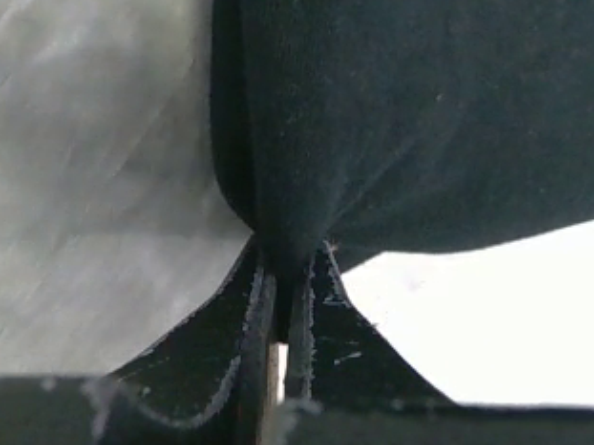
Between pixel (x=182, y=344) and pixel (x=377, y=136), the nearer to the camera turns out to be pixel (x=182, y=344).
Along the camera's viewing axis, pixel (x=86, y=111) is 11.8 centimeters out.
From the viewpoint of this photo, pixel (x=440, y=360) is 23.3 centimeters away.
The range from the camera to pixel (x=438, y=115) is 14.9 centimeters.
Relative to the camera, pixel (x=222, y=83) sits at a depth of 12.7 centimeters.
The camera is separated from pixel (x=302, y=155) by 13.3 centimeters.
